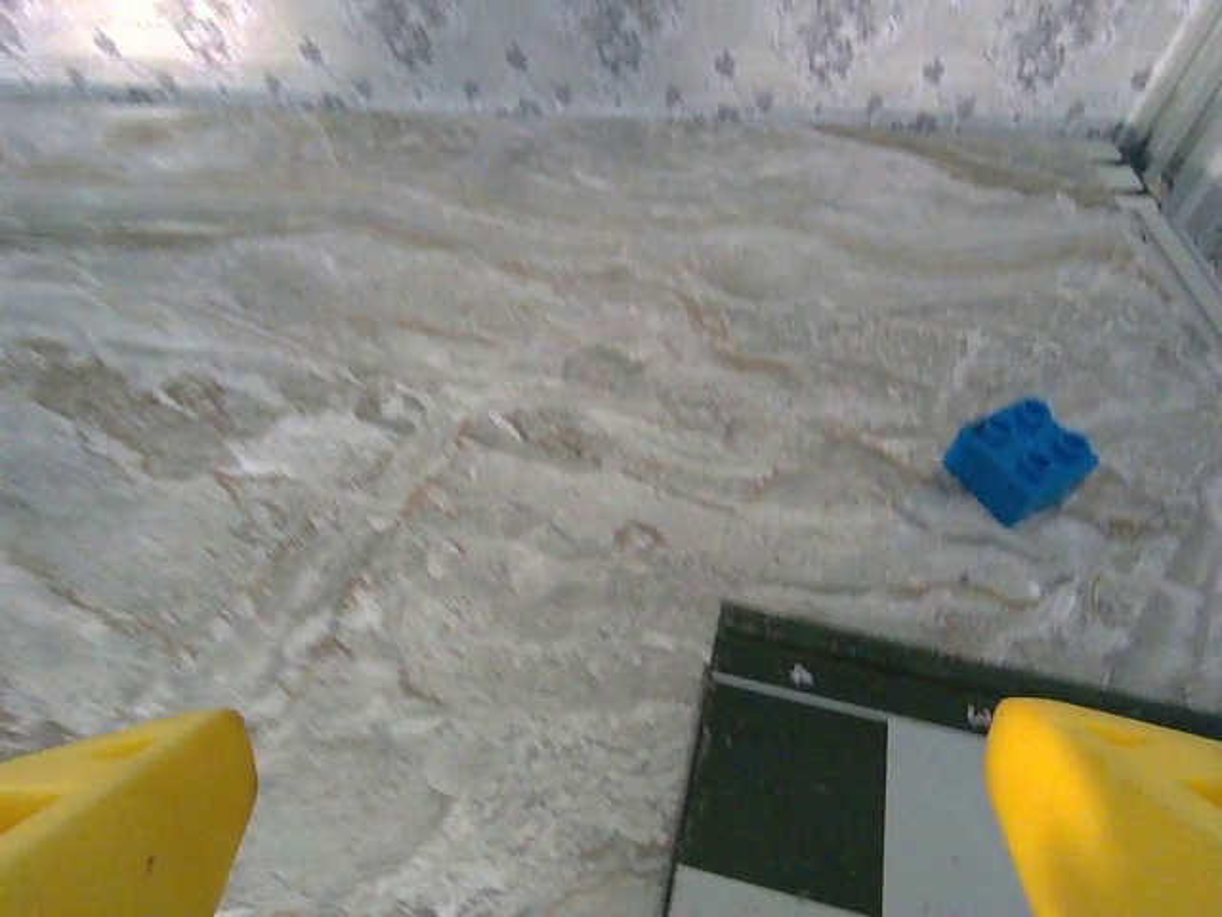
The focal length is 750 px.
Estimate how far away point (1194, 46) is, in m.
0.39
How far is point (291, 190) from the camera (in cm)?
35.7
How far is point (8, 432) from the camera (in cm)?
26.3
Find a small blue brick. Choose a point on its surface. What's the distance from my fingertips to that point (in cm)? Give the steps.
Where the fingertips would meet: pixel (622, 741), depth ~ 9.3 cm
Small blue brick: pixel (1020, 461), depth ~ 23.7 cm
Forward = object depth - fingertip depth = 23.7 - 9.3 = 14.4 cm
Right of the fingertips ~ 12.9 cm
Down from the fingertips ~ -3.5 cm
Straight-line distance = sqrt(forward**2 + right**2 + down**2) = sqrt(14.4**2 + 12.9**2 + (-3.5)**2) = 19.6 cm
